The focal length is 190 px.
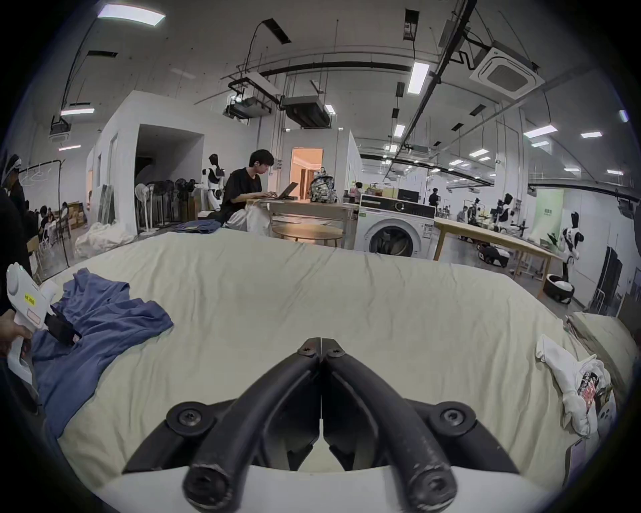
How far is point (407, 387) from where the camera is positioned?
9.14 inches

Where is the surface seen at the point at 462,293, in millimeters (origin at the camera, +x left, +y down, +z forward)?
(-486, 124, 522)

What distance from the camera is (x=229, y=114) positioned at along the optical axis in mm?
4409

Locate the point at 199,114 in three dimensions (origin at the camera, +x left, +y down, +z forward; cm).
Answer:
(307.6, -363.5, 327.9)

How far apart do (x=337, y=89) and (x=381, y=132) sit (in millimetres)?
2690

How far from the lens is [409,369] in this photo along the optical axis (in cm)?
26.8

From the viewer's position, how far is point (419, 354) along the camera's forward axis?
29.9 centimetres

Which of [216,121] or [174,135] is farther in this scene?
[216,121]

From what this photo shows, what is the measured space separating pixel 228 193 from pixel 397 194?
6.988 metres

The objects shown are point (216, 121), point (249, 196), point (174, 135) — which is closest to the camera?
point (249, 196)

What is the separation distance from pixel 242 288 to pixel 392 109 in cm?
905.8

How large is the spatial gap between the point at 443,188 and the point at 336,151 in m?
4.587

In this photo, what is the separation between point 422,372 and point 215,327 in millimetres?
394

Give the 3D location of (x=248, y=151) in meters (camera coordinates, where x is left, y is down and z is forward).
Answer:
(2.389, -3.508, 5.411)

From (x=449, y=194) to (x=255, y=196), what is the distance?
25.029 feet

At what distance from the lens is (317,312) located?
41.6 cm

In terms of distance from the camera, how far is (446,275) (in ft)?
2.176

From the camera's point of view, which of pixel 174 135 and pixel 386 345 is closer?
pixel 386 345

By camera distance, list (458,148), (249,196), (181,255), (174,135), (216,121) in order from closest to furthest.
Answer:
(181,255)
(249,196)
(174,135)
(216,121)
(458,148)

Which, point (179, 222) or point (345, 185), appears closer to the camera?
point (179, 222)

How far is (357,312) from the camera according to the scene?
42.5 centimetres

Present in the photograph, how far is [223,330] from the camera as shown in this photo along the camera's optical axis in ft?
1.053

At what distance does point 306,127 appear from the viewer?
5.477 m
